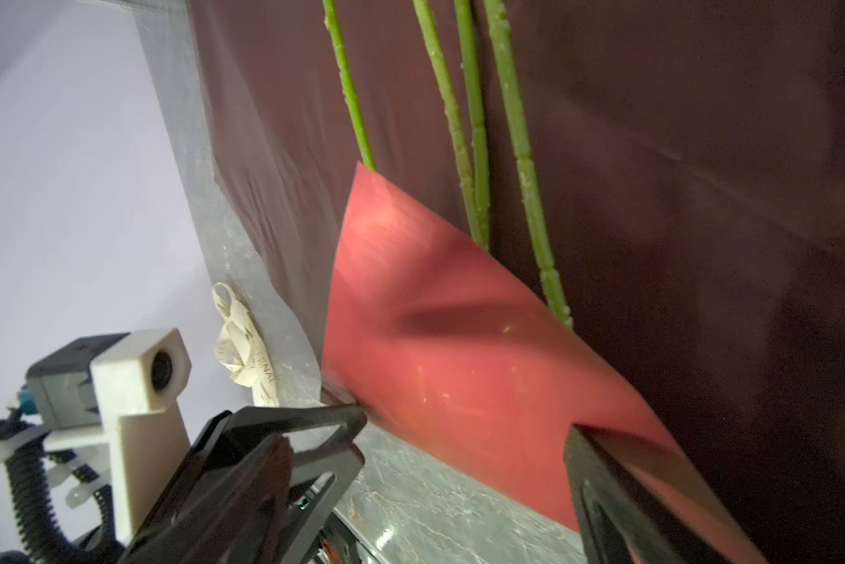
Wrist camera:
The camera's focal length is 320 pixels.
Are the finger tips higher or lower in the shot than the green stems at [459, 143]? Lower.
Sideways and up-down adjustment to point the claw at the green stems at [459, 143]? 0.015 m right, 0.072 m up.
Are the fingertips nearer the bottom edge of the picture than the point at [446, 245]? Yes.
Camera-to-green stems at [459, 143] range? Around 0.128 m.
